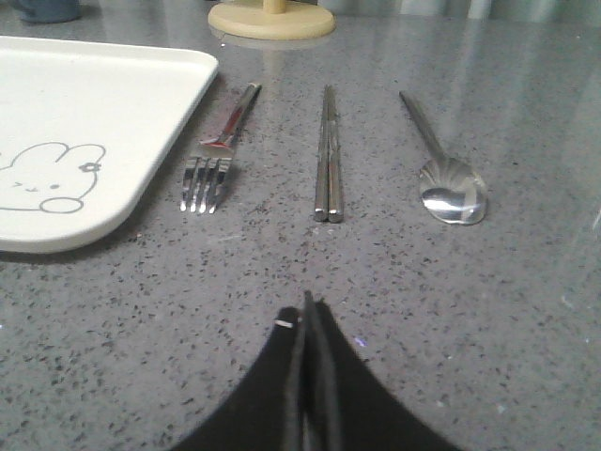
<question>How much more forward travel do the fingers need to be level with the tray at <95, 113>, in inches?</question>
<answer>8.9 inches along the approach axis.</answer>
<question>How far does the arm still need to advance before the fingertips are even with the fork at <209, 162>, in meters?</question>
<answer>About 0.153 meters, forward only.</answer>
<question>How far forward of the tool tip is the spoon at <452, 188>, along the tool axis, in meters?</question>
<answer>0.155 meters ahead.</answer>
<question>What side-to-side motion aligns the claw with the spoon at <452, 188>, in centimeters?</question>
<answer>That's 8.4 centimeters to the right.</answer>
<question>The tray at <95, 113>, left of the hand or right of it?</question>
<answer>Left.</answer>
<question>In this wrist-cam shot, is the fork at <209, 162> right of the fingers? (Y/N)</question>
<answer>N.</answer>
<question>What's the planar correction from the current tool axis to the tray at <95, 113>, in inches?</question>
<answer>Move 5.7 inches to the left and 0.9 inches up.</answer>
